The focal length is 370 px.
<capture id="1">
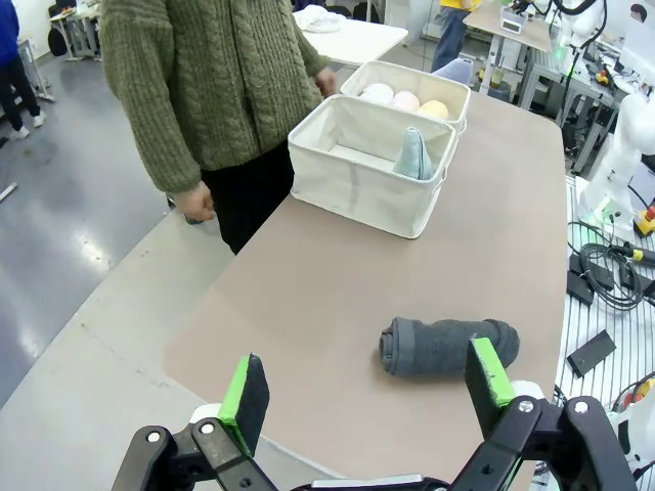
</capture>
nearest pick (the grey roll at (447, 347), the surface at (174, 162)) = grey roll at (447, 347)
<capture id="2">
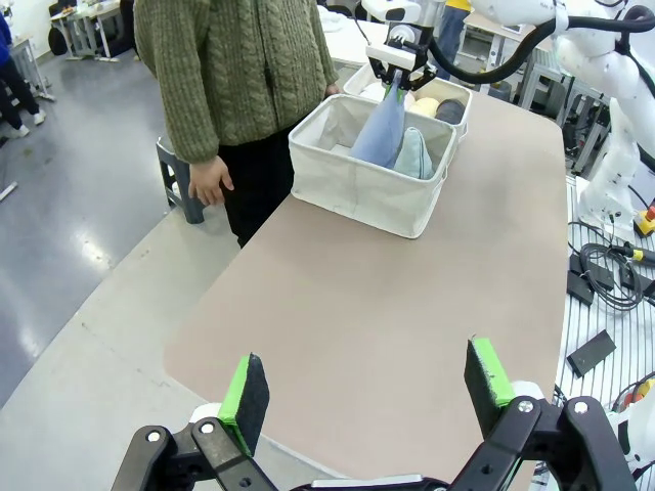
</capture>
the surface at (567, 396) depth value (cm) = 62.5
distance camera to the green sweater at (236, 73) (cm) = 73.1
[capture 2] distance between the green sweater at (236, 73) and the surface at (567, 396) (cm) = 99.5
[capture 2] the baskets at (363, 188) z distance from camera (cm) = 65.2
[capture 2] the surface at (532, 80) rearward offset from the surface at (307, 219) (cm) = 137.2
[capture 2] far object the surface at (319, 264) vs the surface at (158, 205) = surface at (158, 205)
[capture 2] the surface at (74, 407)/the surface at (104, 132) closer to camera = surface at (74, 407)
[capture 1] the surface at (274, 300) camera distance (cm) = 59.9
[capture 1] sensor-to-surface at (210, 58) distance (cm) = 60.9
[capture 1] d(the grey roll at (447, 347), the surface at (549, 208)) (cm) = 52.0
